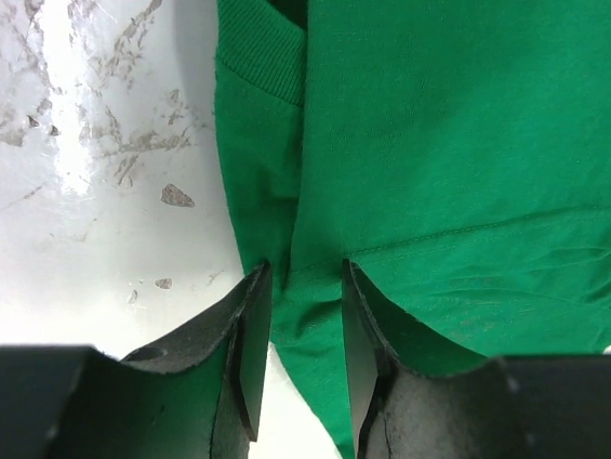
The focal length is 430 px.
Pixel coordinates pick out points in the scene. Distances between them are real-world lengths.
Let me check the distance from point 200,196 to point 514,66.

10.8 centimeters

ok so point 571,205 and point 200,196, which one is further away from the camera in this shot

Point 571,205

Say how far point 82,116 is from point 532,0.

13.3 centimeters

From the camera's point of view, which is nearer: point 566,290 or point 82,116?

Point 82,116

How much distance separates the camera from point 51,222?

12.6 centimeters

